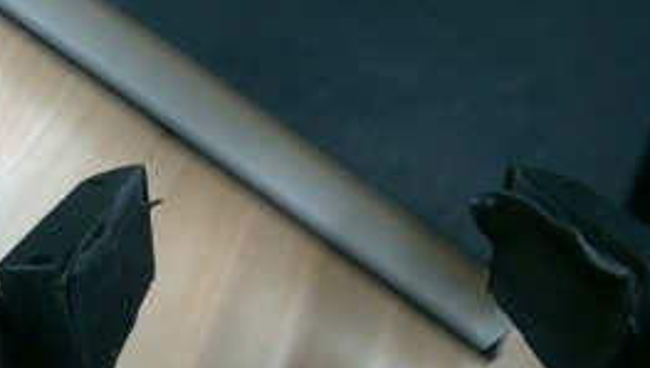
the spot at pixel (282, 58) observed depth - 13.1 cm
the spot at pixel (443, 104) range from camera - 13.8 cm
the spot at pixel (327, 216)–the spot at pixel (443, 104) distance - 4.1 cm
the spot at pixel (109, 3)-the spot at pixel (75, 354) closer to camera - The spot at pixel (75, 354)
range to the spot at pixel (327, 216) - 14.1 cm
camera depth of the spot at pixel (367, 193) - 12.4 cm
measured depth of the spot at pixel (154, 85) - 14.1 cm
Euclidean the spot at pixel (109, 3)–the spot at pixel (367, 193) - 7.5 cm
